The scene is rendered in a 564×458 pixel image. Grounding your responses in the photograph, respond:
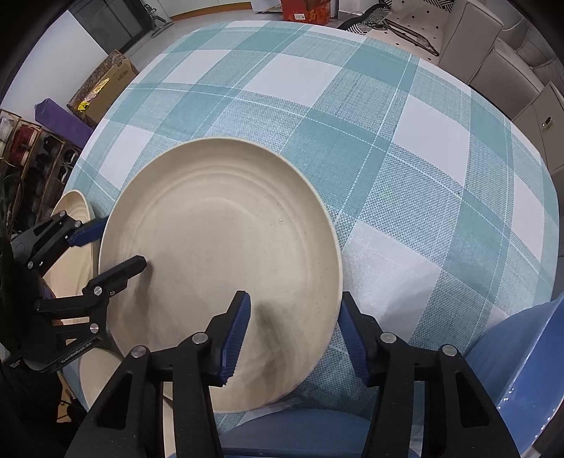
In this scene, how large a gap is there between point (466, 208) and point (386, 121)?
0.332ft

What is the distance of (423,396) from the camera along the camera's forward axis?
11.8 cm

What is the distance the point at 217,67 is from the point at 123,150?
0.491ft

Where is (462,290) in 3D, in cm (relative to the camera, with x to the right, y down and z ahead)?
(13.3, 3.7, 12.8)

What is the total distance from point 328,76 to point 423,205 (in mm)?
152

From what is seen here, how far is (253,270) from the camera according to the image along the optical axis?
14.3cm

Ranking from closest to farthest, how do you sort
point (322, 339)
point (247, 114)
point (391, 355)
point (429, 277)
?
point (391, 355), point (322, 339), point (429, 277), point (247, 114)

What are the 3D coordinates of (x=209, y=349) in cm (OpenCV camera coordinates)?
(-3.1, 4.0, 7.0)

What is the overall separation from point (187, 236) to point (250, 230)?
0.052 meters

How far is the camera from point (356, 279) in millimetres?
139

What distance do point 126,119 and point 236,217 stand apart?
242mm

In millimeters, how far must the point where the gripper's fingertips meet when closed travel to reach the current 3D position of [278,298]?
14

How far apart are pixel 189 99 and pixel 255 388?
0.906 ft

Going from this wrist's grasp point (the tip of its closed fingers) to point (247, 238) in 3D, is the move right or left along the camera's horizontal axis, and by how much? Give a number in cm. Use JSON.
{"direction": "left", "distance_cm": 3.2}

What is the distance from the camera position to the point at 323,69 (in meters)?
0.166

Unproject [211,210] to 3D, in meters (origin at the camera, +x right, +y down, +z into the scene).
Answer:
(-0.061, -0.025, 0.152)

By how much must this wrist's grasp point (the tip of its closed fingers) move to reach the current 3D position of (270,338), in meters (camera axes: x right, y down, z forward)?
(-0.016, 0.026, 0.004)

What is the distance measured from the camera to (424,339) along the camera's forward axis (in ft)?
0.417

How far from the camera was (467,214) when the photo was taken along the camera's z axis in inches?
5.31

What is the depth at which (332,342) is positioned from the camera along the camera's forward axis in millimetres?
135

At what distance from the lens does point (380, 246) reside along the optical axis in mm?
140

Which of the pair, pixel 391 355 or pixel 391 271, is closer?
pixel 391 355

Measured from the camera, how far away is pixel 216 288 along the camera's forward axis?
144 mm

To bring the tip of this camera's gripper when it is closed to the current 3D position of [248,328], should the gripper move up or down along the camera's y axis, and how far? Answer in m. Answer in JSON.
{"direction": "down", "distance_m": 0.021}

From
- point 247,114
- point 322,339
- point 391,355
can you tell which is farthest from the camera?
point 247,114

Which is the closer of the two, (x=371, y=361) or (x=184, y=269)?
(x=371, y=361)
